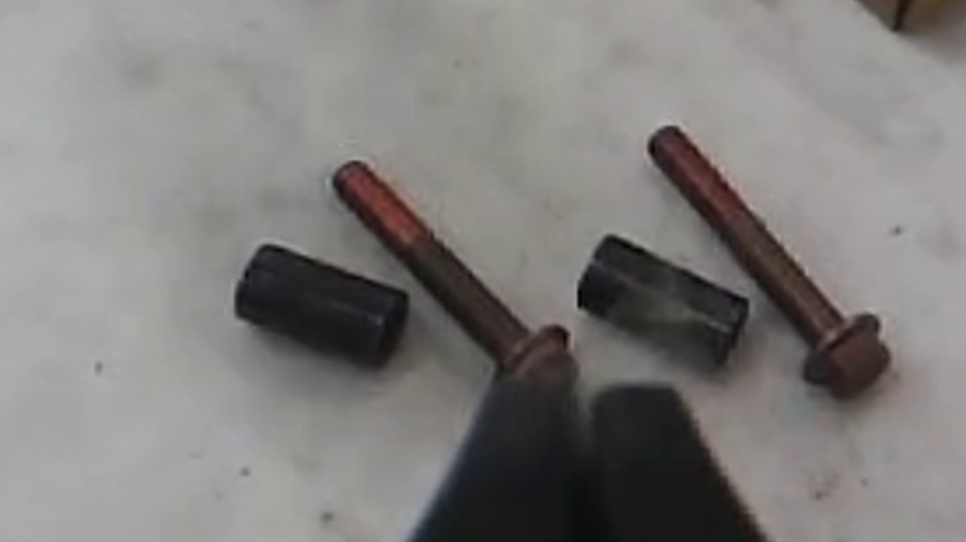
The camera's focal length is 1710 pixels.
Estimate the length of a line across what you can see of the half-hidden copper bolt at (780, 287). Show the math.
True size ≈ 7.2 cm
Edges: (651, 159), (874, 381)
Size in the image = sqrt((874 - 651)^2 + (381 - 159)^2) = 315 px
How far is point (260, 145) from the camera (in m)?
0.40
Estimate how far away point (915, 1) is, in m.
0.40
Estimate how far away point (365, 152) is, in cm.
40.0
